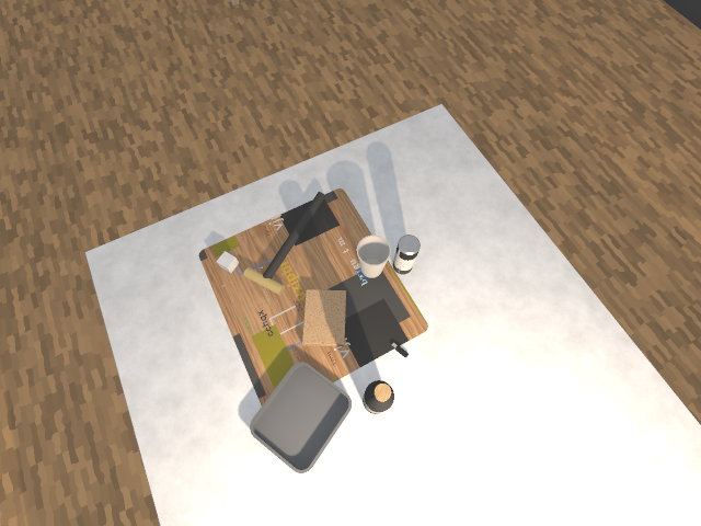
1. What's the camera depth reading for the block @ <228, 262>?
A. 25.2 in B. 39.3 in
B
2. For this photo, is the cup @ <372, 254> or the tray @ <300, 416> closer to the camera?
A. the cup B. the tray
B
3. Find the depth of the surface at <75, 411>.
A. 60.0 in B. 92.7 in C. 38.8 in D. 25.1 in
A
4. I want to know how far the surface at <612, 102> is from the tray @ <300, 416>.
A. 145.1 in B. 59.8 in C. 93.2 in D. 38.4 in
C
